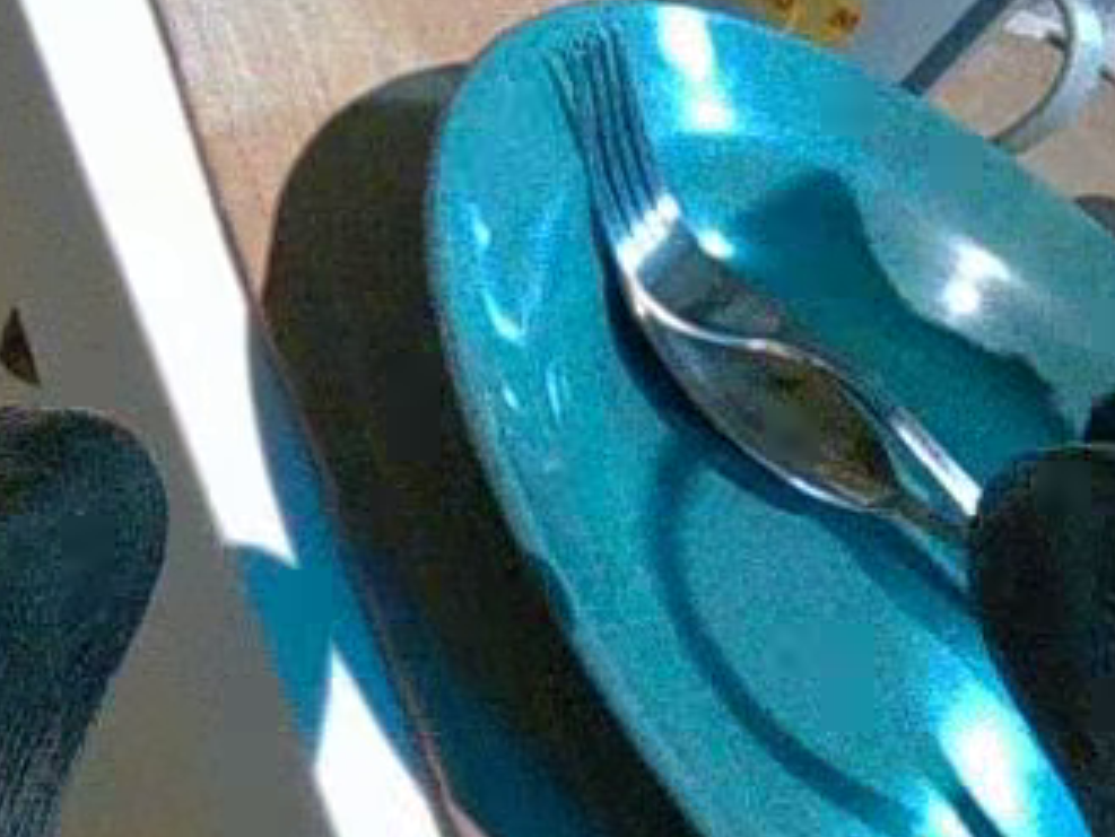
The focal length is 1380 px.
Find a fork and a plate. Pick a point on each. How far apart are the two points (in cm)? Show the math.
Fork: pixel (774, 394), depth ≈ 24.0 cm
Plate: pixel (784, 648), depth ≈ 21.3 cm
Offset in the image plane ≈ 3.9 cm
Depth offset = 24.0 − 21.3 = 2.7 cm
Total distance = √(offset in the image plane² + depth offset²) = √(3.9² + 2.7²) = 4.7 cm
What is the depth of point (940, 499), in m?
0.245
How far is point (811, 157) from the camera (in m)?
0.291
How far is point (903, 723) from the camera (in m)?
0.214
